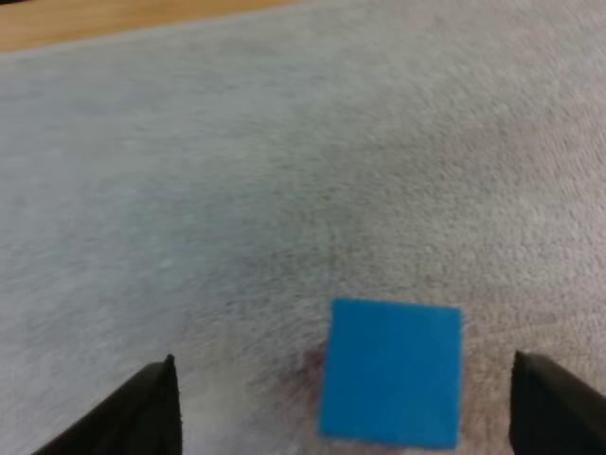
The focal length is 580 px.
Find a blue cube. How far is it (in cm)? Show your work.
Position in the image: (392, 373)
Opposite edges: (325, 367), (460, 380)
Apparent size = sqrt((460 - 325)^2 + (380 - 367)^2) = 136 px
True size ≈ 3.8 cm
Distance = focal length * true size / apparent size = 580 * 3.8 / 136 = 16.2 cm
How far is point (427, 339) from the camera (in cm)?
16.8
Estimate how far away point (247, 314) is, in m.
0.253
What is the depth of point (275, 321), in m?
0.251
